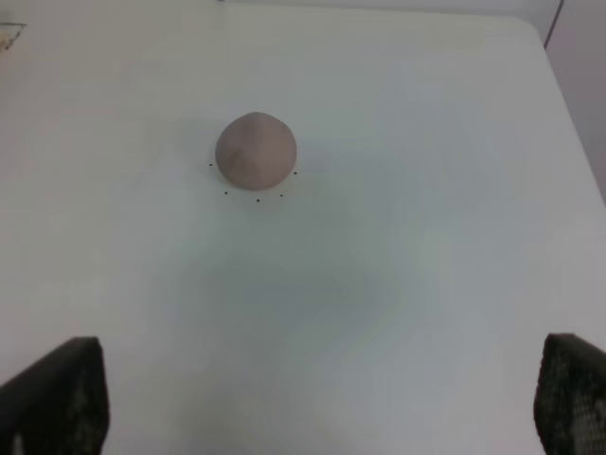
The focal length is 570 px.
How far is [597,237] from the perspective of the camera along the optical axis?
1.530 feet

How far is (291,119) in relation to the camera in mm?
569

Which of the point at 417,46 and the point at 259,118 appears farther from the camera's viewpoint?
the point at 417,46

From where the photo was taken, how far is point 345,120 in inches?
22.30

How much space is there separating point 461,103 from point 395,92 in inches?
2.67

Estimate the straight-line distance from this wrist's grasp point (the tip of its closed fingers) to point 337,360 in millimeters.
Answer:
287

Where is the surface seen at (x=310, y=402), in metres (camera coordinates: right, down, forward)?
(0.006, 0.113, 0.380)

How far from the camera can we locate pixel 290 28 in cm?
67.5

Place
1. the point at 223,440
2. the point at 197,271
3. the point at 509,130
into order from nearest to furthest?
1. the point at 223,440
2. the point at 197,271
3. the point at 509,130

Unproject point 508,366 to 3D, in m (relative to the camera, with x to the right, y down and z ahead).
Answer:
(0.143, 0.093, 0.395)

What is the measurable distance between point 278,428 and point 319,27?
480 mm

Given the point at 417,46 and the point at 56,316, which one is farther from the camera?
the point at 417,46

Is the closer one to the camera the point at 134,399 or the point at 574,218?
the point at 134,399

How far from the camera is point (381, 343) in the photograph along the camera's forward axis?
40.7 centimetres

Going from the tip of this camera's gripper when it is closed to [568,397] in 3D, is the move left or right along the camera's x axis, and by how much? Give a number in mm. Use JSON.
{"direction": "right", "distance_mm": 45}

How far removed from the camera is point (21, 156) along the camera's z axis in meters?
0.536

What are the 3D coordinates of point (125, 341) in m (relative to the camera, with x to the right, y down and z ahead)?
(-0.125, 0.079, 0.409)

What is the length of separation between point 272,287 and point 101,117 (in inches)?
10.70

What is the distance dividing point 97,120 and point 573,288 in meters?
0.455

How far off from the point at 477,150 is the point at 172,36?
37.2 centimetres

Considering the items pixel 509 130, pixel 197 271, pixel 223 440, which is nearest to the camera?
pixel 223 440

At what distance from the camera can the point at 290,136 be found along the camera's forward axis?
0.487m

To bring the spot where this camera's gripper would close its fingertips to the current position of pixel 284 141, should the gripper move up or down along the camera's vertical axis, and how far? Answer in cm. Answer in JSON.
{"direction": "up", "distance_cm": 10.5}

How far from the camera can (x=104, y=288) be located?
43.9cm

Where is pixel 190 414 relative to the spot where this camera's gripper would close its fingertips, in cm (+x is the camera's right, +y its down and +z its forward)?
(-7.7, 8.9, 25.5)

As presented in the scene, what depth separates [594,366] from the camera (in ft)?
0.329

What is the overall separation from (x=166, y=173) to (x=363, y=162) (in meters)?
0.181
